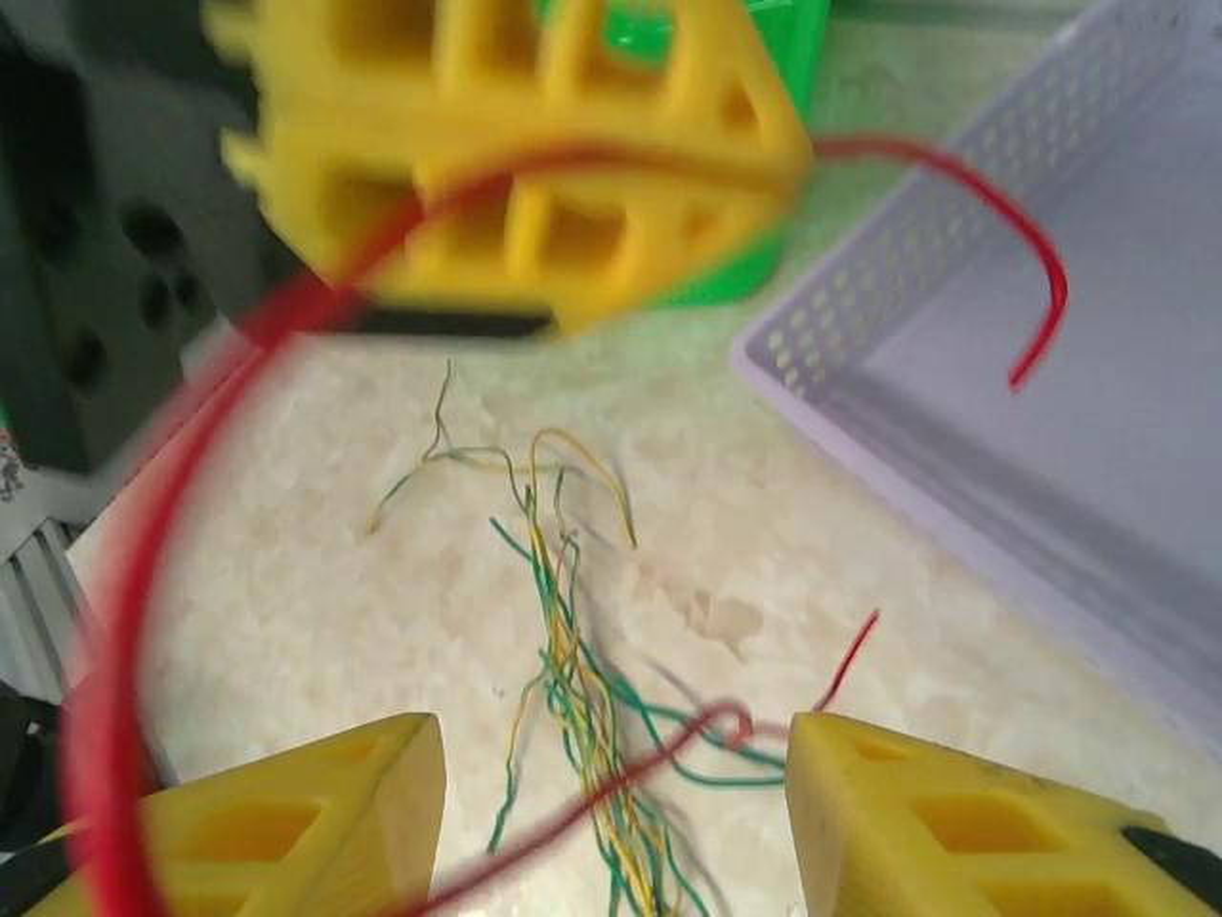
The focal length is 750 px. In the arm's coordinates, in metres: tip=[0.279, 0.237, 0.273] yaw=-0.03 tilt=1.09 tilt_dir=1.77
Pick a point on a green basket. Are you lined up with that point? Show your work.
Green basket: at (799, 33)
Where the gripper would land if it went straight down: (876, 893)
Error right in the image ≈ 0.050 m (measured parallel to the ground, though from here the point appears left of the landing spot)
Error up in the image ≈ 0.408 m
Image right, in the arm's axes = (cos(yaw), sin(yaw)) = (cos(-0.03), sin(-0.03)) = (1.000, -0.030)
Image up, in the arm's axes = (-sin(yaw), cos(yaw)) = (0.030, 1.000)
Move = error right × image right + error up × image up = 0.050 × (1.000, -0.030) + 0.408 × (0.030, 1.000) = (0.062, 0.406) m
New position = tip + move = (0.279, 0.237) + (0.062, 0.406) = (0.341, 0.643) m
Distance to move = √(0.062² + 0.406²) = 0.411 m
Lined up (within 0.02 m)? 0.411 ≥ 0.02, so no
